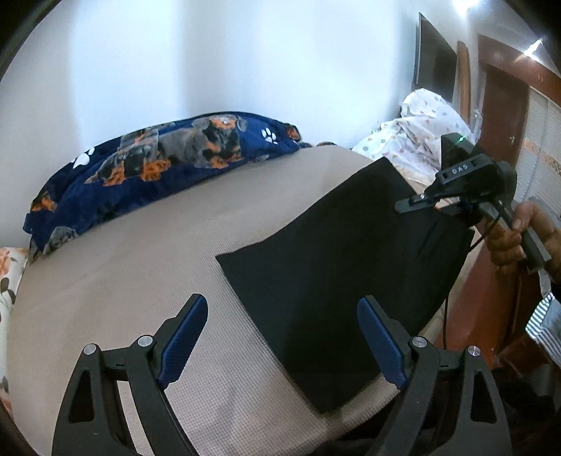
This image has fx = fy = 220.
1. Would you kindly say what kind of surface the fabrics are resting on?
They are resting on a wide, flat beige surface that looks like a bed or mattress.
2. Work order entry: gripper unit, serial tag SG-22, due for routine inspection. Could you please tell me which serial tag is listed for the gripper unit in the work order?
The serial tag listed is SG-22.
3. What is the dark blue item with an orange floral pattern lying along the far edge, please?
A piece of patterned fabric
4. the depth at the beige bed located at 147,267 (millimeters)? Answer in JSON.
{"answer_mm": 309}
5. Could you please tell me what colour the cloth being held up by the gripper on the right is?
The cloth is black.
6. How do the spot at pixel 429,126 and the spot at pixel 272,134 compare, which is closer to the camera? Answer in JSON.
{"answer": "spot at pixel 272,134"}
